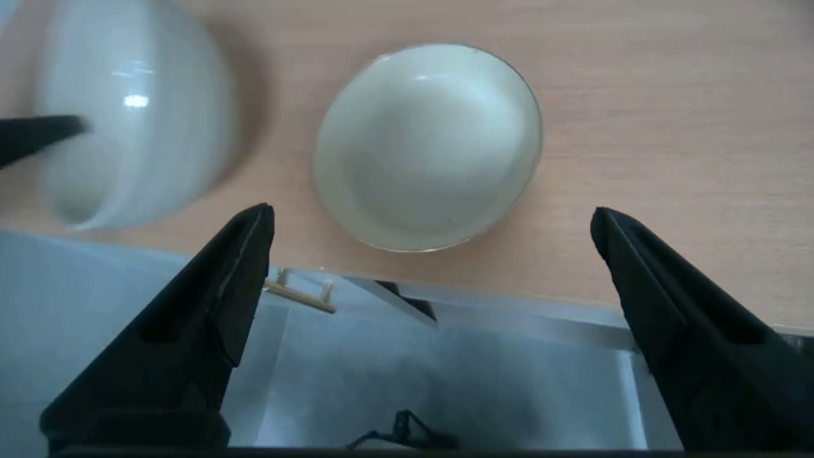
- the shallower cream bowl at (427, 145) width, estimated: 15cm.
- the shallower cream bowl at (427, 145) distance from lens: 28cm.
